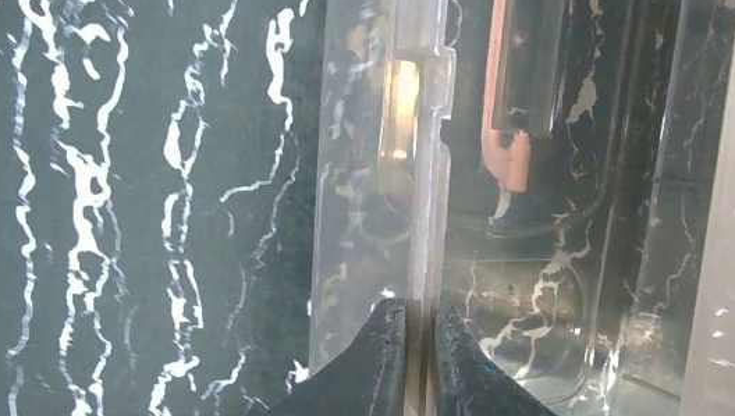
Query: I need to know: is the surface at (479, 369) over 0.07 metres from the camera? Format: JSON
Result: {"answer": true}
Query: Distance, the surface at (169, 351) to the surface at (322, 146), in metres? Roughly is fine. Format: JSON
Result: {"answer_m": 0.16}
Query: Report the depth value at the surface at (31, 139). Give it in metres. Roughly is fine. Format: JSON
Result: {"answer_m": 0.38}
